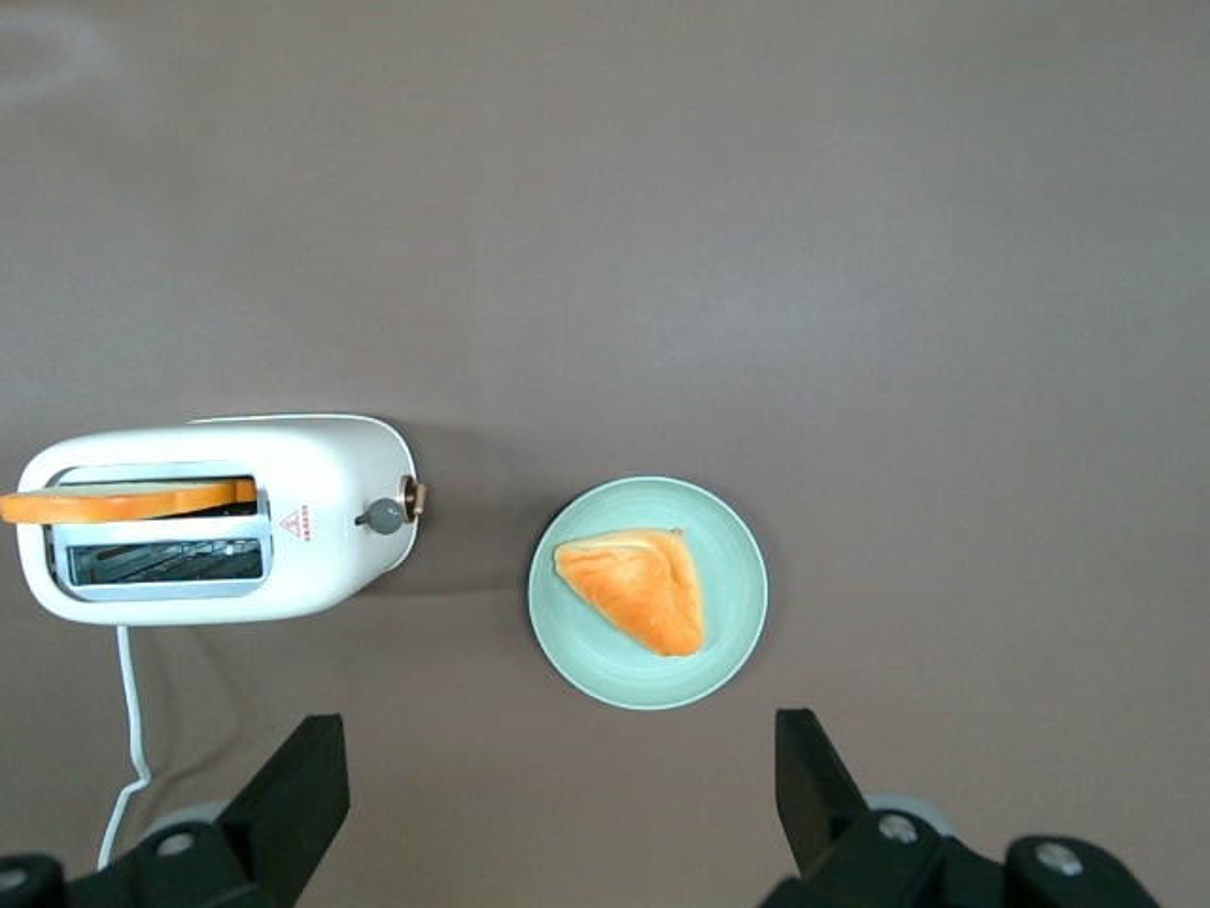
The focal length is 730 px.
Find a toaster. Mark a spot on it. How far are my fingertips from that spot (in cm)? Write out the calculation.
Where the fingertips would meet: at (567, 706), depth ≈ 15.5 cm
Toaster: at (326, 509), depth ≈ 46.7 cm
Forward = object depth - fingertip depth = 46.7 - 15.5 = 31.2 cm
Right of the fingertips ≈ -17.5 cm
Down from the fingertips ≈ -1.9 cm
Total distance = √(forward² + right² + down²) = √(31.2² + (-17.5)² + (-1.9)²) = 35.8 cm
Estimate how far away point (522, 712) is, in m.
0.644
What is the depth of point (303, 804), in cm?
11.9
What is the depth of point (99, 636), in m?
0.640
